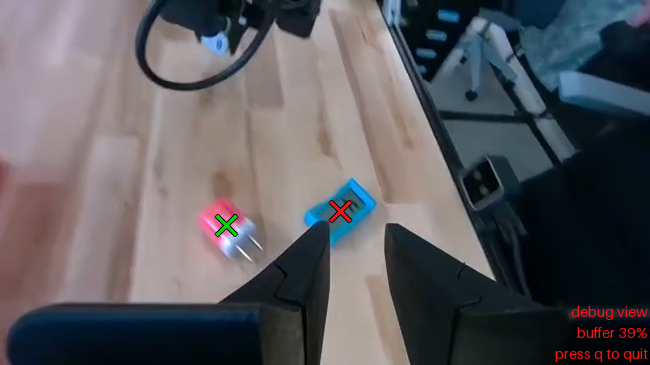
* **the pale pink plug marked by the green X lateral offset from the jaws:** left by 8.7 centimeters
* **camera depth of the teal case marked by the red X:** 30.0 centimeters
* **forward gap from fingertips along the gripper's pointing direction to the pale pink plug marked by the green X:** 12.6 centimeters
